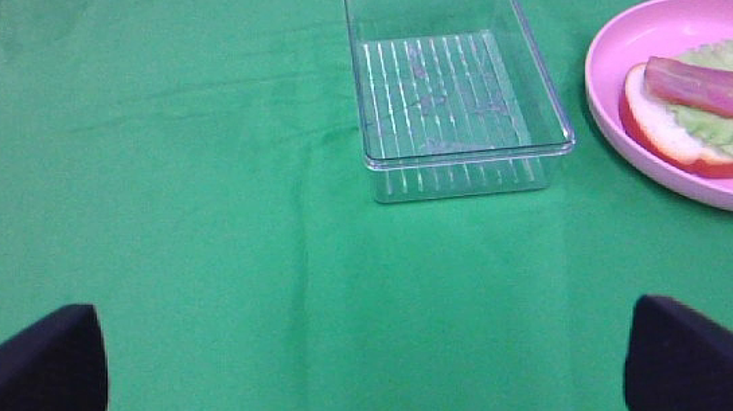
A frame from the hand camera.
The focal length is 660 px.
Which way should the end effector shift to line up with the empty tray seen at (455, 81), left or right?
Answer:
right
How far does the arm still need to advance before the fingertips are even with the empty tray seen at (455, 81)? (Unit: inches) Leave out the unit.
Answer:
16.2
